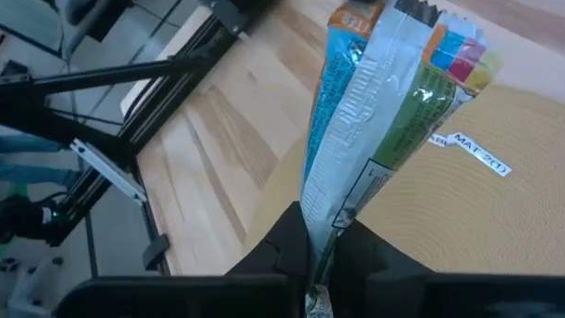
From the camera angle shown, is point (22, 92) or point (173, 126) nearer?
point (22, 92)

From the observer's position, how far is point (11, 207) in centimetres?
55.5

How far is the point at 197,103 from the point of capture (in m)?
0.53

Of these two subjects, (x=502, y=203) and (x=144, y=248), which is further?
(x=144, y=248)

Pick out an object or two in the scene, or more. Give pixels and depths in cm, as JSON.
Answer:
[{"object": "wrapper", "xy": [323, 236], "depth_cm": 8.4}]

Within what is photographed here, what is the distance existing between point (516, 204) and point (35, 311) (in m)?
2.81

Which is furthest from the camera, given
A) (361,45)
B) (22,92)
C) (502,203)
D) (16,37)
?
(16,37)

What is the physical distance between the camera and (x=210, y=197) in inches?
17.26

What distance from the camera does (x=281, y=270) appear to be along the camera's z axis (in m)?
0.06

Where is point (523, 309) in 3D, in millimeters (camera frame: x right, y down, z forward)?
(29, 18, 36)

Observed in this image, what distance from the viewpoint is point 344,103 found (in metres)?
0.08

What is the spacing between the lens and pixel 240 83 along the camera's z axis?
1.575ft

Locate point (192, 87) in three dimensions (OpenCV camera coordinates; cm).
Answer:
(-16.1, -12.8, 54.2)

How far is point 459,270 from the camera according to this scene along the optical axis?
252 mm

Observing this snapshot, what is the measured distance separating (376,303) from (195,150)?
466mm

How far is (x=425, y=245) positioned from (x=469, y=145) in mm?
100

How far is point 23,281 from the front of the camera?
7.336 ft

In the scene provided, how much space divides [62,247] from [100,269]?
62.0 cm
